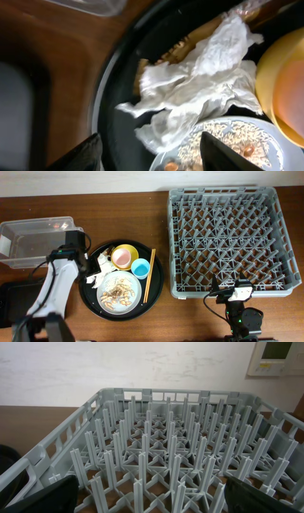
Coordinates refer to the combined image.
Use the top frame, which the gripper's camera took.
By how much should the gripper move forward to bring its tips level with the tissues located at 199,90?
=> Approx. 4.8 centimeters.
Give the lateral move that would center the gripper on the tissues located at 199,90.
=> From here, 4.2 centimeters right.
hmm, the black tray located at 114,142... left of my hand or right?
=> The black tray located at 114,142? left.
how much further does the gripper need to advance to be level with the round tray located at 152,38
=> Something like 9.6 centimeters.
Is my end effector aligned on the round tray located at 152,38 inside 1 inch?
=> Nope
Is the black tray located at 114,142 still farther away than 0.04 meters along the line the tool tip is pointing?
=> Yep
